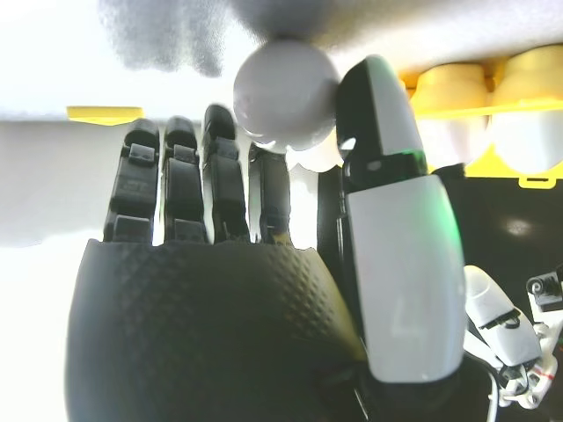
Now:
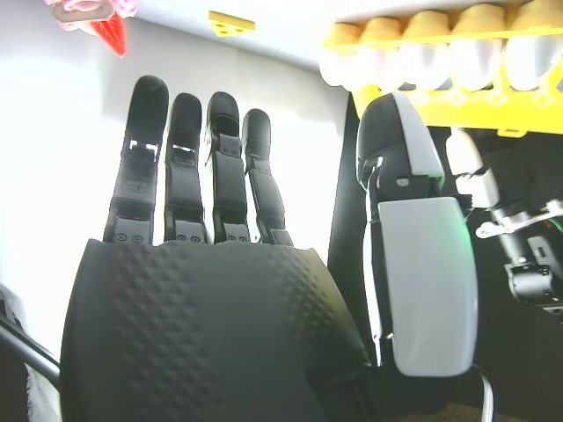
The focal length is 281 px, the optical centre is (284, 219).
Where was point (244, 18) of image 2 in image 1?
[126, 106]
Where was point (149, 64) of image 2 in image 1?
[34, 167]
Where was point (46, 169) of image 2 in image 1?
out of view
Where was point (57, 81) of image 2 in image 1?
out of view
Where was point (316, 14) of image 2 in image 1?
[207, 95]
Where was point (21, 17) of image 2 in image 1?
out of view
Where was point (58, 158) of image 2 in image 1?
out of view
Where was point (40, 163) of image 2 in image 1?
out of view
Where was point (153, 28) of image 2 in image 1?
[32, 124]
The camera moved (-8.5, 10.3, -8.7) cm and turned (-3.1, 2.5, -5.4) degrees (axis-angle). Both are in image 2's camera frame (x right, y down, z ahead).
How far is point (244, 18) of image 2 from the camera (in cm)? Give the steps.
Same point in image 1: (126, 106)
Lens distortion: too large to triangulate
Depth by eye ≈ 29.8 cm
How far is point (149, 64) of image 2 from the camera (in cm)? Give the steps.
Same point in image 1: (34, 167)
Lens distortion: too large to triangulate
Depth by eye ≈ 34.0 cm
